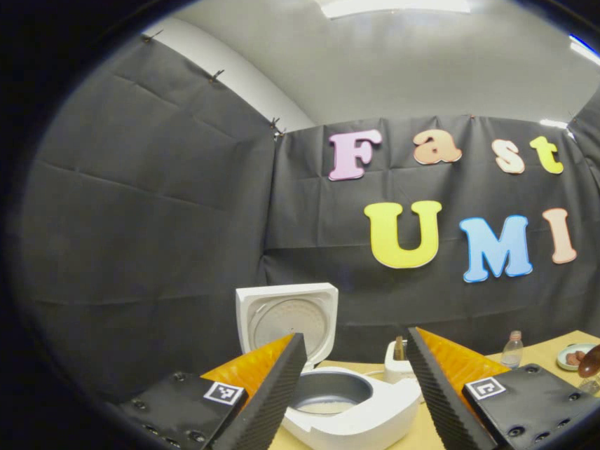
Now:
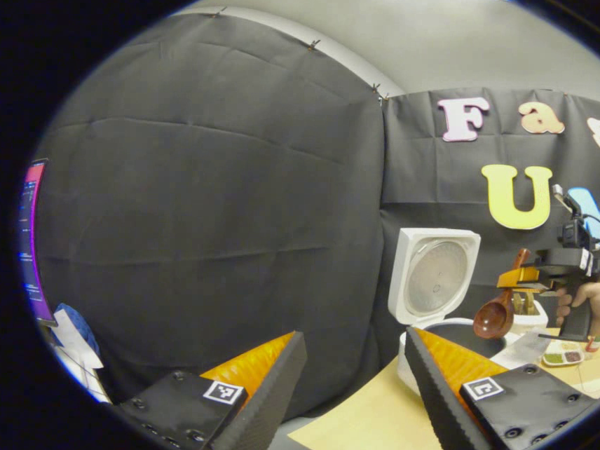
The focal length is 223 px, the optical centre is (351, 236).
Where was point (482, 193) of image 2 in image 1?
[364, 235]
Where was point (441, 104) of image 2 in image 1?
[333, 139]
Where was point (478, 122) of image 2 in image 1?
[367, 157]
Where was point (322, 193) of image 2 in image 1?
[196, 240]
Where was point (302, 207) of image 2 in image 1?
[175, 256]
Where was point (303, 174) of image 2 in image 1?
[177, 222]
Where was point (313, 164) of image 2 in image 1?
[188, 211]
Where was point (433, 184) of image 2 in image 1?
[314, 227]
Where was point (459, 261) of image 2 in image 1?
[314, 315]
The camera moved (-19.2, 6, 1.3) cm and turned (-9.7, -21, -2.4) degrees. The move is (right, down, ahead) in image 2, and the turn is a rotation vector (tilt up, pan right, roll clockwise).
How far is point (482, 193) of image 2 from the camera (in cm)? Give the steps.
Same point in image 1: (364, 235)
Lens distortion: too large to triangulate
Depth by eye ≈ 91.0 cm
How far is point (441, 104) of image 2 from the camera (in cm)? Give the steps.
Same point in image 1: (333, 139)
Lens distortion: too large to triangulate
Depth by eye ≈ 103.9 cm
